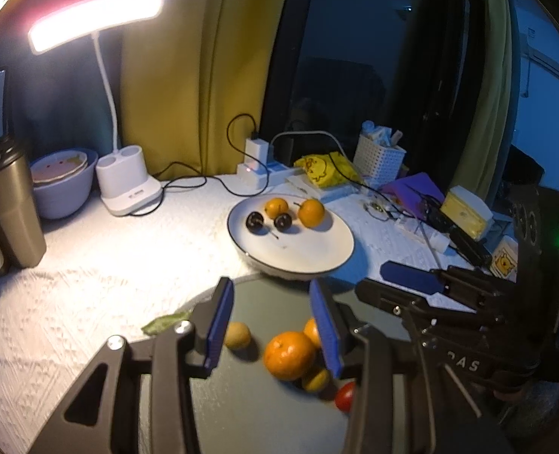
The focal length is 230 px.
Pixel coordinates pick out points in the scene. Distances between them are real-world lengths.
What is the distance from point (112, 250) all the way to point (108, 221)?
70 mm

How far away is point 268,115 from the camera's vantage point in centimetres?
48.6

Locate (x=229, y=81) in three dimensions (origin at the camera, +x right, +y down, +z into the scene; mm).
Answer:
(-85, -254, 341)

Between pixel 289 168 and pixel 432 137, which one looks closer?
pixel 289 168

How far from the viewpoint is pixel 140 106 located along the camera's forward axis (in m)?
0.297

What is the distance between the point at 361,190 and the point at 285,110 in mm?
257

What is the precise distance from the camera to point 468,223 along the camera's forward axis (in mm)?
371

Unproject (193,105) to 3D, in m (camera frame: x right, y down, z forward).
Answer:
(-0.142, -0.205, 0.332)

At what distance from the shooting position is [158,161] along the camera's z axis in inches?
15.14

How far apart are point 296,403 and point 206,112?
0.444 m

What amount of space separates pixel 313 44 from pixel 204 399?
0.662 metres

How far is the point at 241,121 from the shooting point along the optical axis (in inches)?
15.94

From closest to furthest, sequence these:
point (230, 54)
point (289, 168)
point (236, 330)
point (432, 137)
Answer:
point (236, 330)
point (230, 54)
point (289, 168)
point (432, 137)

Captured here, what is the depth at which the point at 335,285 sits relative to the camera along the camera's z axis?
0.916ft

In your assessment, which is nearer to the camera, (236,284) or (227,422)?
(227,422)

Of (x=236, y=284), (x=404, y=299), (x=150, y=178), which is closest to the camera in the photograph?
(x=404, y=299)

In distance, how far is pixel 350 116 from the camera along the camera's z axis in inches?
26.38

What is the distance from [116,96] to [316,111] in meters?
0.493

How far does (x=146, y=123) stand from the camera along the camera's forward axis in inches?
12.68

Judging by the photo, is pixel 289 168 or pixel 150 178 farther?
pixel 289 168

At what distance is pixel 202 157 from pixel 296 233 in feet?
0.823

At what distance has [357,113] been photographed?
26.72 inches

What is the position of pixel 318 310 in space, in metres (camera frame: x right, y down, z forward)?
(0.018, 0.038, 0.100)
